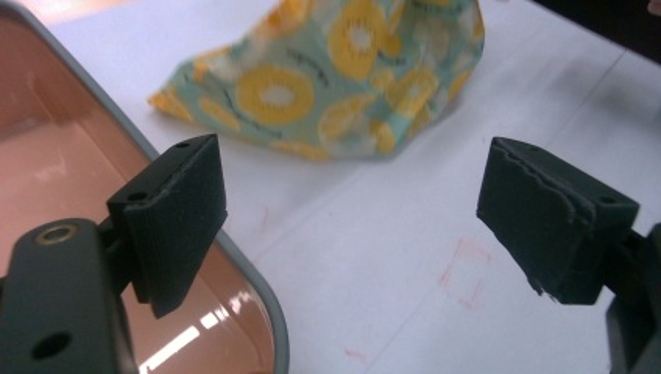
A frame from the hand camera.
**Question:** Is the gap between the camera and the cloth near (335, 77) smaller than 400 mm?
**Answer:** Yes

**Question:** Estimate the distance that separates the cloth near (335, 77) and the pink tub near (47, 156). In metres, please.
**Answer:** Just about 0.20 m.

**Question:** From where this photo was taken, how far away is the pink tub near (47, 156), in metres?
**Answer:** The camera is 0.22 m from the pink tub near (47, 156).

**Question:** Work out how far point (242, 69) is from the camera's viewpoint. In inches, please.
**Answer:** I'd estimate 9 in.

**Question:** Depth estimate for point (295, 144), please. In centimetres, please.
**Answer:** The depth is 26 cm.

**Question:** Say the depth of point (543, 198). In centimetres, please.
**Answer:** 8 cm.

